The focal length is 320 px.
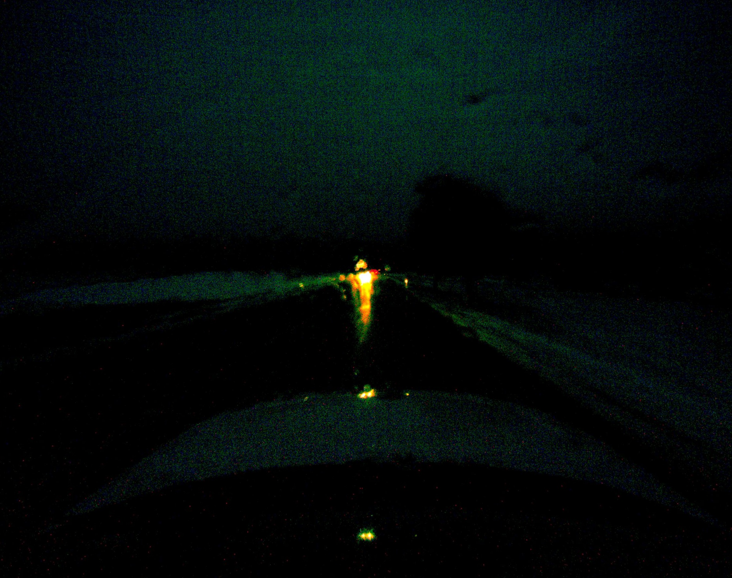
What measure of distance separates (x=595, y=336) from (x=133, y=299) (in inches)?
757

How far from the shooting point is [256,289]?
28.5 metres

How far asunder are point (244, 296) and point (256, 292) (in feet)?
10.3

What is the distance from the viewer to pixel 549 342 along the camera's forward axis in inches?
301

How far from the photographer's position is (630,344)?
27.8 feet

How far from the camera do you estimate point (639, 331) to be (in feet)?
39.4

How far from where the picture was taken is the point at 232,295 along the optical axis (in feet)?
74.5

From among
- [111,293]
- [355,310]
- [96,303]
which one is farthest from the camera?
[111,293]

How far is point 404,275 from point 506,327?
18.4 meters

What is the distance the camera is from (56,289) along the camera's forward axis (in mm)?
20862

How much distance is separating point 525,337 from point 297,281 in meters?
22.0

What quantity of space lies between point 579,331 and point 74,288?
2986cm

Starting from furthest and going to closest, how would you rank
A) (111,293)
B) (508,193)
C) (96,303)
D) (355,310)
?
(111,293), (508,193), (96,303), (355,310)

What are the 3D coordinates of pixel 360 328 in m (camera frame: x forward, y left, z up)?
(8.70, 0.16, -1.06)

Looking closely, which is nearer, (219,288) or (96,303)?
(96,303)

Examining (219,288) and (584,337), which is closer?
(584,337)

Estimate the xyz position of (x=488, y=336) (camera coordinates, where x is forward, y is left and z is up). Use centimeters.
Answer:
(734, -281, -107)

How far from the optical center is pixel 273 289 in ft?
101

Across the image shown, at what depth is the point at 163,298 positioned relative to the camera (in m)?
16.9

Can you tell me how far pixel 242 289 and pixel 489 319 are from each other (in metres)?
22.4

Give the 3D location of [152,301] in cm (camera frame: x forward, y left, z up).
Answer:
(1587, 1042, -57)

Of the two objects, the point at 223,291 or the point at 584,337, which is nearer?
the point at 584,337

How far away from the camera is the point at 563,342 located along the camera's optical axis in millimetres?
7628
